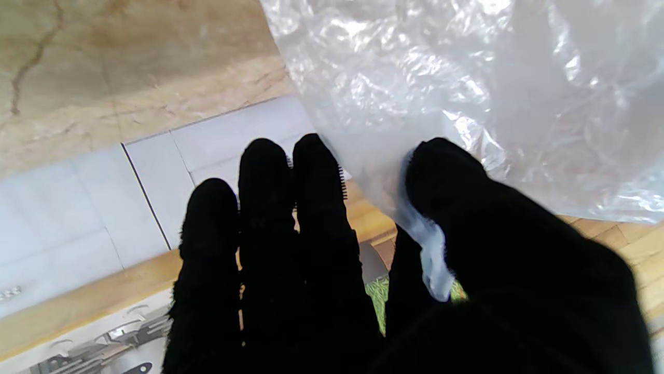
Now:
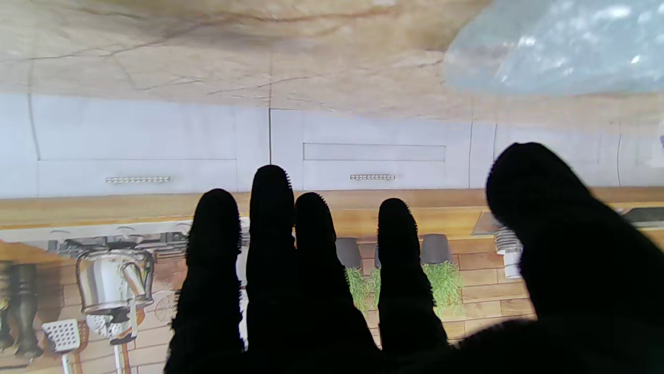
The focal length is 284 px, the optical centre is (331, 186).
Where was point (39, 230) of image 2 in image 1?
out of view
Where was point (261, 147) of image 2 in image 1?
[134, 198]
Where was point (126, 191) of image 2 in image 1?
out of view
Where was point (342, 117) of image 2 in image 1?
[225, 120]
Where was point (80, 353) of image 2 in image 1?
out of view
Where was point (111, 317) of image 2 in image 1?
out of view
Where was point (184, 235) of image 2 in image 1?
[69, 355]
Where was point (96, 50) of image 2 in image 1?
out of view
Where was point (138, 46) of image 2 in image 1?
out of view
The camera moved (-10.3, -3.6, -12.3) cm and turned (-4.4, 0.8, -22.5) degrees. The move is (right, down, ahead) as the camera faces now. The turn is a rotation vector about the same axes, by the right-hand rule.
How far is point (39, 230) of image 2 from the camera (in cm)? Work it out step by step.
Same point in image 1: out of view, so can't triangulate
Depth by eye ≈ 36.1 cm
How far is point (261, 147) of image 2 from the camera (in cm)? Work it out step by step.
Same point in image 1: (134, 198)
Lens distortion: small
With the camera's turn undone = (134, 198) rotated by (4.4, -0.8, 22.5) degrees = (141, 98)
Parallax in x = 141 − 261 = -120 px
Pixels from centre = 141 − 331 = -190 px
Depth = (focal length × move right − pixels from centre × move ahead) ÷ parallax = (284 × (-10.3) − (-190) × (-12.3)) ÷ (-120) = (-2925.2 − 2337) ÷ (-120) = -5262.2 ÷ (-120) = 43.9 cm
